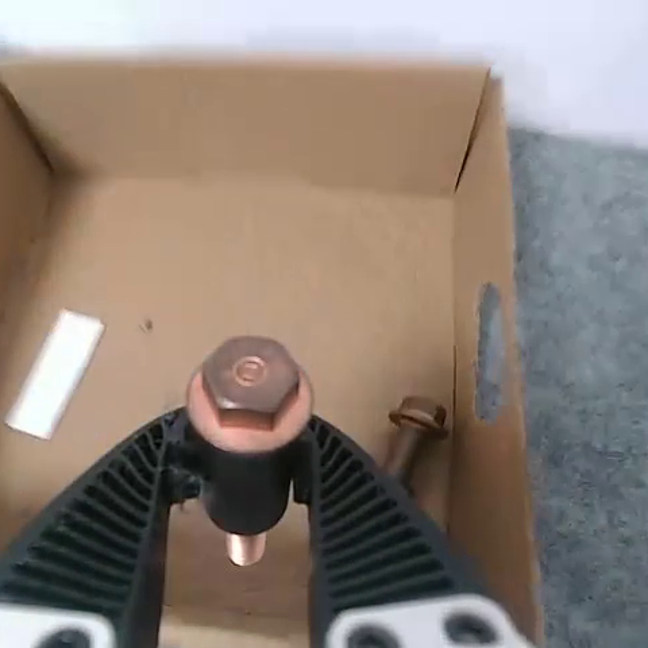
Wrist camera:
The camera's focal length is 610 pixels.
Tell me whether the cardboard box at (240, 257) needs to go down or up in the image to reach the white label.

down

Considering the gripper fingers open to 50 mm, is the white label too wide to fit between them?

no

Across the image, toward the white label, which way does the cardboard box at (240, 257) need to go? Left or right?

left

